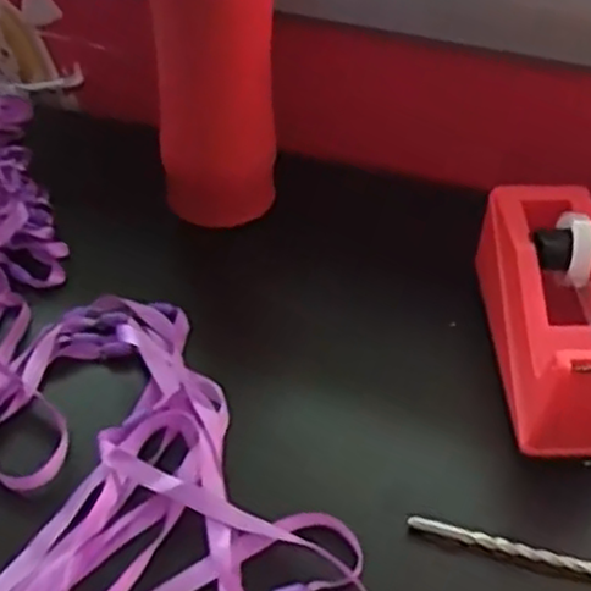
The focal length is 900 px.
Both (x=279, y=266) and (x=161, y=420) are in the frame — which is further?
(x=279, y=266)

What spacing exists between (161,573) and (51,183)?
0.345 meters

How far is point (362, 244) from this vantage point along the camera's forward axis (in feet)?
2.644

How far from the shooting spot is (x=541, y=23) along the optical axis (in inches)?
28.03

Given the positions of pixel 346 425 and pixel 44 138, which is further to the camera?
pixel 346 425

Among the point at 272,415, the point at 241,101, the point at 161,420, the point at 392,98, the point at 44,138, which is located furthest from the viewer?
the point at 272,415

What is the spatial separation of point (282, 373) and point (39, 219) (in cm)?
30.5

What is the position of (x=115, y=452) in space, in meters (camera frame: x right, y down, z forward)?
(-0.088, 0.077, 0.449)

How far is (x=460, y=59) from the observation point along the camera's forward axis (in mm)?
721

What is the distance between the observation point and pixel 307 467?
85.1cm

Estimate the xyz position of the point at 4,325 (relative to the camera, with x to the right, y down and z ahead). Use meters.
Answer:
(-0.169, 0.017, 0.533)

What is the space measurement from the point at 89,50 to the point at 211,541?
43.6 cm

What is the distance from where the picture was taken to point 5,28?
0.701 meters

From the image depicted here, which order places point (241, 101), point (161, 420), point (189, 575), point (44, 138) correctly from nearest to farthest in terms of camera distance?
point (189, 575) < point (161, 420) < point (241, 101) < point (44, 138)

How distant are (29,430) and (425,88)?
0.418 m

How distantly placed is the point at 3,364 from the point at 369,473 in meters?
0.458

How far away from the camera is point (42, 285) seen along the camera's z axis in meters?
0.557

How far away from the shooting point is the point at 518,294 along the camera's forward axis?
1.571 feet

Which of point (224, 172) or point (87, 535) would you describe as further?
point (224, 172)

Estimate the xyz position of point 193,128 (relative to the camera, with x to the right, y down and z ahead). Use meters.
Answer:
(-0.063, -0.103, 0.553)

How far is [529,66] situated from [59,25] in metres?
0.380

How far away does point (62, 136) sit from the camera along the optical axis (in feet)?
2.156

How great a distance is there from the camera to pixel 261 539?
16.65 inches
